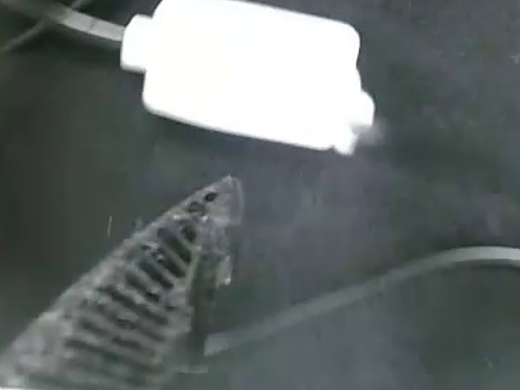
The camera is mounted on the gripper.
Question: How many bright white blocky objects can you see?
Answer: One

Question: What is the distance between the camera and the flat white plug at (x=249, y=69)?
Answer: About 15.2 centimetres from the camera.

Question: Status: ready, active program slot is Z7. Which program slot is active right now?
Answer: Z7

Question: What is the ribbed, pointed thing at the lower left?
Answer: A gripper finger

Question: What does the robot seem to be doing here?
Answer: It seems to be reaching toward a white box-like piece with a cable.

